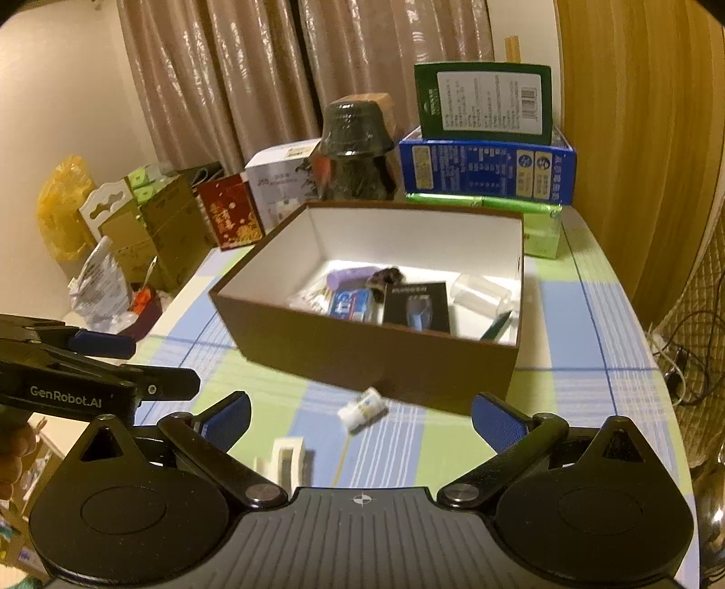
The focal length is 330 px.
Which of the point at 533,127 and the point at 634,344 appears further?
the point at 533,127

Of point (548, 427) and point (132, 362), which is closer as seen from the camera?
point (548, 427)

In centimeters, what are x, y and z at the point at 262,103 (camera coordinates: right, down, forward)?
(-45.6, -96.6, 131.0)

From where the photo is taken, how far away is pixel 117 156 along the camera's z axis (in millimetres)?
1341

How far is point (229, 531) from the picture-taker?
0.04 metres

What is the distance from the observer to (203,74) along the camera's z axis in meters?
1.16

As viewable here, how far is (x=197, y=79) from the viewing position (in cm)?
118.5

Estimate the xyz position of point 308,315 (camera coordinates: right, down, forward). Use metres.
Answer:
(-0.049, 0.003, 0.312)

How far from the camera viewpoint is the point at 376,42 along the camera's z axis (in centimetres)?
107.1

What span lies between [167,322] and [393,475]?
47.0 centimetres

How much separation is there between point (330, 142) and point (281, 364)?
346 mm

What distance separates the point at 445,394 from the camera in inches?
12.43

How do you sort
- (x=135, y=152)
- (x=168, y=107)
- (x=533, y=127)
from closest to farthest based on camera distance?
(x=533, y=127), (x=168, y=107), (x=135, y=152)

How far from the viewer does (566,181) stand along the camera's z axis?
0.41 metres

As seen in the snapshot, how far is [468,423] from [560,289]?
266 millimetres

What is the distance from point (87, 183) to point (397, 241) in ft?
4.66

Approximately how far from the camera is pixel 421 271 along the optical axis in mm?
523

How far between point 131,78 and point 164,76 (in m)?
0.26

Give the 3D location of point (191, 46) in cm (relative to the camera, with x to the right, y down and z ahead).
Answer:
(-79.4, -124.4, 106.6)

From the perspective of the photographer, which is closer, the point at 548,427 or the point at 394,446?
the point at 548,427

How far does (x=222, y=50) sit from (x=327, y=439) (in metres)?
1.63

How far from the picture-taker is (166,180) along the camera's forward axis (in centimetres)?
118.8

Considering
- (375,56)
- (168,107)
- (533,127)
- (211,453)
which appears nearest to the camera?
(211,453)
